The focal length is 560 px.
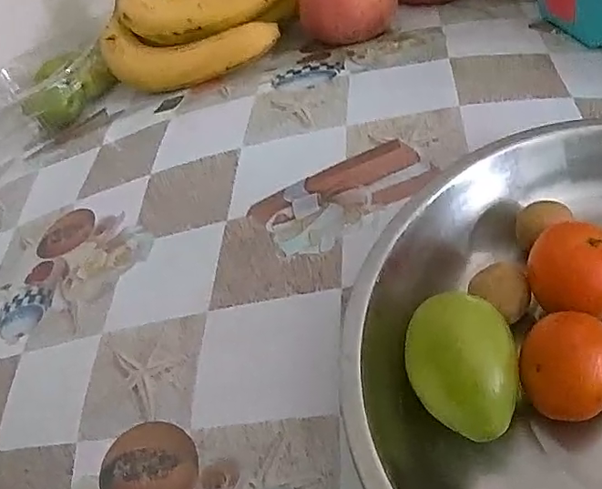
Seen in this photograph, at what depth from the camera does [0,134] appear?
52.8cm

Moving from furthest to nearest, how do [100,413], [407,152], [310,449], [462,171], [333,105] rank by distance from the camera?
[333,105]
[407,152]
[100,413]
[462,171]
[310,449]

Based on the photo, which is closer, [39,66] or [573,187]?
[573,187]

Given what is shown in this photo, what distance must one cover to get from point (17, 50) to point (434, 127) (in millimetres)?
523

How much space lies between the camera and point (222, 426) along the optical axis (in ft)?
0.726

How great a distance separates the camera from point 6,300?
0.346m

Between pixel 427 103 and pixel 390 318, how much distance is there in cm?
17.0

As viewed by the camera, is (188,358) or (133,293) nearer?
(188,358)

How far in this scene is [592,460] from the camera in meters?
0.161

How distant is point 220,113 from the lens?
39.0 cm

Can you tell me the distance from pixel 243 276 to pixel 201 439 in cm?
8.5

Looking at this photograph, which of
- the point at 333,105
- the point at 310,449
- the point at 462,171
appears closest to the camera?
the point at 310,449

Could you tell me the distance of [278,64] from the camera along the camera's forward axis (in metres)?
0.423

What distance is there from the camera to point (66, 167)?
0.429 metres

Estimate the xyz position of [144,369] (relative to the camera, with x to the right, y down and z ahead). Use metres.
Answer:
(-0.077, 0.056, 0.258)

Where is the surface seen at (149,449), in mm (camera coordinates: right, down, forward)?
(-69, 84, 226)

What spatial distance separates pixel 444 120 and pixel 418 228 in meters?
0.114

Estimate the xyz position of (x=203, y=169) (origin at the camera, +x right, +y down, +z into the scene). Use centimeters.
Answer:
(-6.2, -4.8, 34.8)

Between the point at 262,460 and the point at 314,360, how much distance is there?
47mm

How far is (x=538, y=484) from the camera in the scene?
0.161m

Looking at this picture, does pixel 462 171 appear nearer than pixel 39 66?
Yes

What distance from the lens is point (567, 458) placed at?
0.165 meters

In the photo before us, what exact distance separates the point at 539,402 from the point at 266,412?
109mm
